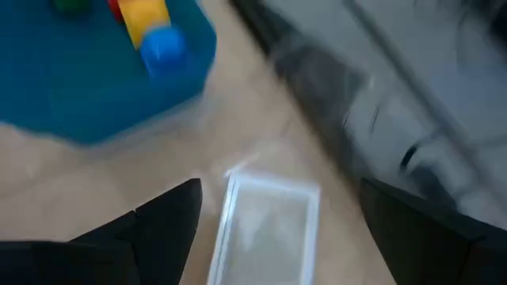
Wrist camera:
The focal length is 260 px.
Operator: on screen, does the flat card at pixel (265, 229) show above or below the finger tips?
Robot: below
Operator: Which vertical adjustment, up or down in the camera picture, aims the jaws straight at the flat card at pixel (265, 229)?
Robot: down
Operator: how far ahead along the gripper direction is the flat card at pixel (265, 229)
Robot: about 1.8 inches
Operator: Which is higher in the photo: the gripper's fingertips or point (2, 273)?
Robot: the gripper's fingertips
